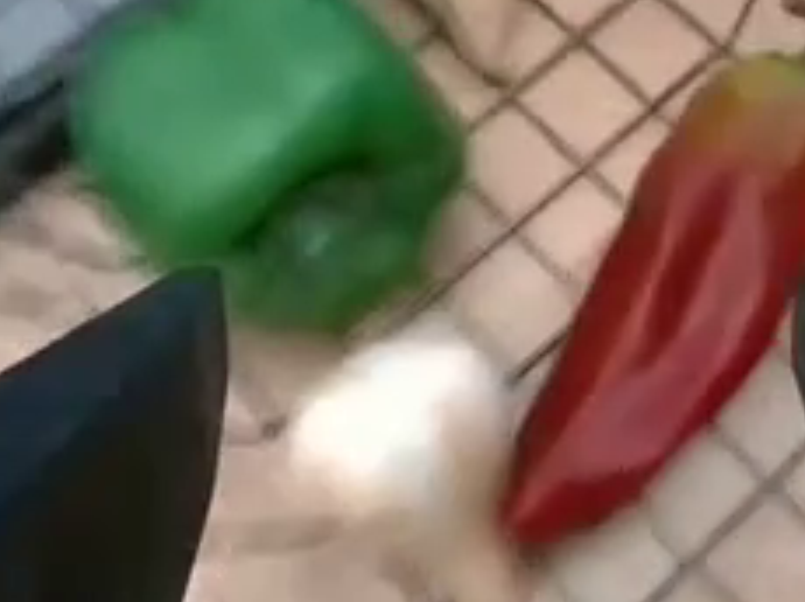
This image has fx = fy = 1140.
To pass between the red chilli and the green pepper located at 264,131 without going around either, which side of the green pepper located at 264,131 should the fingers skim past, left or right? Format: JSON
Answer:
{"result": "right"}
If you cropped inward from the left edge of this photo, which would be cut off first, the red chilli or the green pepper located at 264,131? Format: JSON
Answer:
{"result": "the green pepper"}
